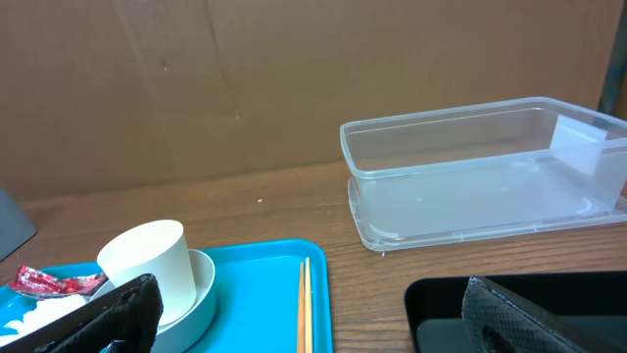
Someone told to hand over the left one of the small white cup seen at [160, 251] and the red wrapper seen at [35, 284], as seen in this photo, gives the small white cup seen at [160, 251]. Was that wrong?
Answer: yes
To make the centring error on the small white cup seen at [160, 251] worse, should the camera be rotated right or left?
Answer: right
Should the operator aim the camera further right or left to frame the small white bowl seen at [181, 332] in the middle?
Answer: left
